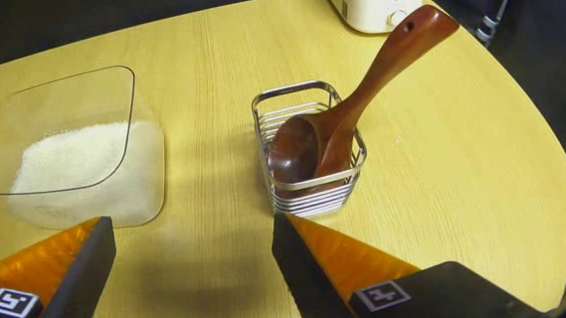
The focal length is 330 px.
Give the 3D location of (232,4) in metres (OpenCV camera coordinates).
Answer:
(-0.083, -0.329, 0.538)

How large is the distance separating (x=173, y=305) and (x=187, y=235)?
3.24 inches

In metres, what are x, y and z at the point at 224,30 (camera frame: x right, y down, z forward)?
(-0.093, -0.249, 0.504)

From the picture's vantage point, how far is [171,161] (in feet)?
1.161

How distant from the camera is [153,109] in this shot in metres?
0.407

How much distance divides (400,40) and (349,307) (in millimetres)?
158

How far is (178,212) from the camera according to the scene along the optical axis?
0.314 meters

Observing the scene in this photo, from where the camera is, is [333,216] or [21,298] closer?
[21,298]

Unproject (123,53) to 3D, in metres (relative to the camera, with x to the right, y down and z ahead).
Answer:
(-0.276, -0.208, 0.485)

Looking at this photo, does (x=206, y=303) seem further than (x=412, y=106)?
No

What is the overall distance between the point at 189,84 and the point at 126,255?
279mm

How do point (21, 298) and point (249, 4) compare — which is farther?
point (249, 4)

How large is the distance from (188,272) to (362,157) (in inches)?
7.40

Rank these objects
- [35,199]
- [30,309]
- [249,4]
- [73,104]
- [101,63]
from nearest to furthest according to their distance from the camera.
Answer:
[30,309] < [35,199] < [73,104] < [101,63] < [249,4]

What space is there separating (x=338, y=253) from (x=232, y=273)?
18.2cm

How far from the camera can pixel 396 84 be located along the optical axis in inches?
15.79

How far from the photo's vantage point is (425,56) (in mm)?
430

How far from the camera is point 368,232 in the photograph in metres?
0.293

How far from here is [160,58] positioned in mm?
471

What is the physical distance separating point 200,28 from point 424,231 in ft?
1.635

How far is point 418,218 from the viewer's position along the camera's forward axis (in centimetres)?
29.6

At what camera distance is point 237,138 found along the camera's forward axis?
0.371 meters

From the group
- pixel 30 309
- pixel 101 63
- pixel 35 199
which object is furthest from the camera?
pixel 101 63
